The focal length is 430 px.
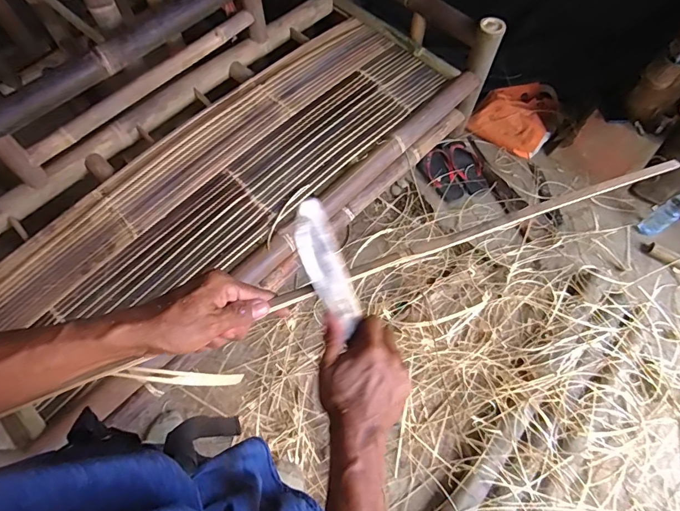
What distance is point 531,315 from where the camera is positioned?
1.29m

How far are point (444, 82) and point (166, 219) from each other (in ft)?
3.00

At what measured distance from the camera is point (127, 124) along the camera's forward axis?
4.208 feet

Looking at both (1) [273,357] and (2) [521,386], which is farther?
(1) [273,357]

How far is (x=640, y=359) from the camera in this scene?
3.892ft

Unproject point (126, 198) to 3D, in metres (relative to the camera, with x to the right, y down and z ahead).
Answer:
(-0.586, -0.157, 1.193)

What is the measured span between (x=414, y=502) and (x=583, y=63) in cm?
144.4

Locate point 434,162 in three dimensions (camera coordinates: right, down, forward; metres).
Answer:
(0.332, -0.327, 1.509)

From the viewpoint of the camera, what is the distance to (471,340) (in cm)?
125.6

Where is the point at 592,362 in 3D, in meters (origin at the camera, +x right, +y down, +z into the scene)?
(0.693, 0.293, 1.155)

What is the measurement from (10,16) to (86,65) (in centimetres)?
85.9

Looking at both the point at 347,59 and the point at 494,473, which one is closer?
the point at 494,473

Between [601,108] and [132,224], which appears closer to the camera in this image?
[132,224]

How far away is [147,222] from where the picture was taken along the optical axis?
1.16 metres

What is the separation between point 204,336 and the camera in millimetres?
392

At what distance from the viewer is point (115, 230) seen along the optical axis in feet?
3.78

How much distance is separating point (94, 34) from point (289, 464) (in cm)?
174.4

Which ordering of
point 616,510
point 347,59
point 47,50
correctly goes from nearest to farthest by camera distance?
point 616,510 < point 347,59 < point 47,50

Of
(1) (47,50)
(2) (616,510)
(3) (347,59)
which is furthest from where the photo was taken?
(1) (47,50)

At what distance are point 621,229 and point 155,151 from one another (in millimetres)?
1498

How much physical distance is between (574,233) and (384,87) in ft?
2.56

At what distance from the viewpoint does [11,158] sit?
111.9 cm

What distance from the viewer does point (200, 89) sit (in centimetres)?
136.8
